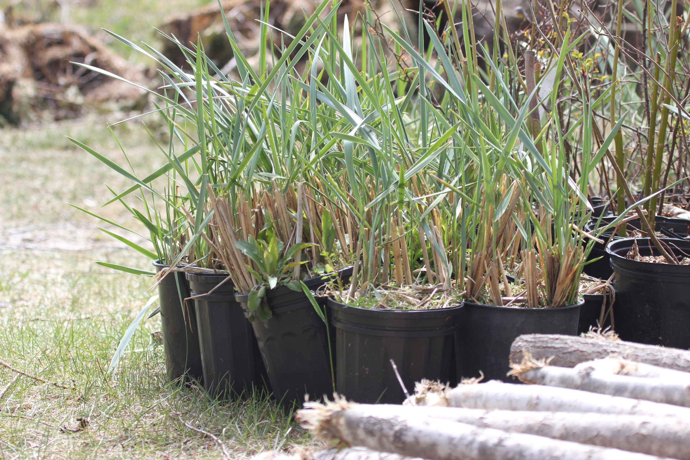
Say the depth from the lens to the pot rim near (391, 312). 1.61 m
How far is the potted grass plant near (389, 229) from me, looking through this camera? 1.73 m
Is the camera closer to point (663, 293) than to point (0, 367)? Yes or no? yes
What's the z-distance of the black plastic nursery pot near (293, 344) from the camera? 1.77 m
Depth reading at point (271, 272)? 1.72 m
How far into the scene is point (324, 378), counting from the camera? 1.81 m
